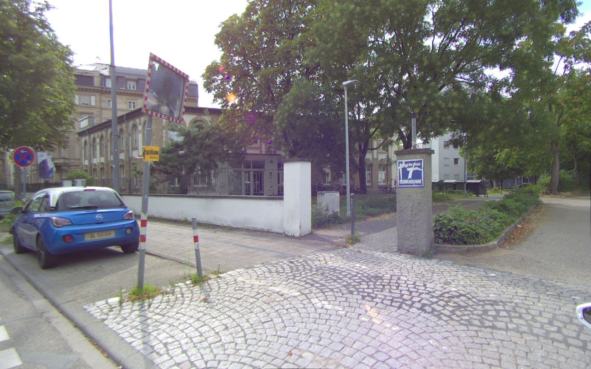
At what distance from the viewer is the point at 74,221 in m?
5.80

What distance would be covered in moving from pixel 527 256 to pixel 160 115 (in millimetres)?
6820

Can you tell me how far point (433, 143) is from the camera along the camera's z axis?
190 feet

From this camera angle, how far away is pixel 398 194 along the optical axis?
5961 mm

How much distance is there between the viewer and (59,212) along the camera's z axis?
5.68 meters

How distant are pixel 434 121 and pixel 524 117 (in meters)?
3.99

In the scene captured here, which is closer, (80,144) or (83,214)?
(83,214)

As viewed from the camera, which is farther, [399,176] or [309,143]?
[309,143]

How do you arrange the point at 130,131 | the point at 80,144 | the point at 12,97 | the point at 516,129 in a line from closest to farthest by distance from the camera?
the point at 12,97, the point at 516,129, the point at 130,131, the point at 80,144

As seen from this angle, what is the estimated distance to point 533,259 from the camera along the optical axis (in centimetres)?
547

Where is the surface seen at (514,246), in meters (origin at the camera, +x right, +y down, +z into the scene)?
(4.63, 1.22, 6.47)

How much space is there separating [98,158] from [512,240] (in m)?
39.0

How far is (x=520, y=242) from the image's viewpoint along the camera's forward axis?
272 inches

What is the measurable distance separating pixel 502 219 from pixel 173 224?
425 inches

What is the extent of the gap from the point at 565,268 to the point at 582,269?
0.21 metres

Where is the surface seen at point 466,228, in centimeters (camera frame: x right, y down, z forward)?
(333, 79, 598)

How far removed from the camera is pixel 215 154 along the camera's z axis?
2018cm

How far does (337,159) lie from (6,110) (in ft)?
48.3

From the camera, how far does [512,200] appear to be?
11.9 meters

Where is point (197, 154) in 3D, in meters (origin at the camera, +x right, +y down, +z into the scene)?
(-6.74, -2.09, 20.30)

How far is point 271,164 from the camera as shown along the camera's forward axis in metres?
27.3

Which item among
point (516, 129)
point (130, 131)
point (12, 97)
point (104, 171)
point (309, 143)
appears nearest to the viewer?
point (12, 97)
